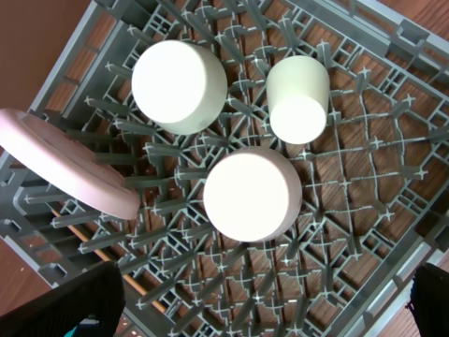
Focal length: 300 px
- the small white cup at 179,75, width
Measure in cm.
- about 11.1 cm
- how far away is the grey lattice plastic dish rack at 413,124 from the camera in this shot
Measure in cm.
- about 37.9 cm
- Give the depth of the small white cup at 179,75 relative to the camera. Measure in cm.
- about 35.5 cm
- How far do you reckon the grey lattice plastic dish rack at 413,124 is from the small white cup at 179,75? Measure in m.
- about 0.293 m
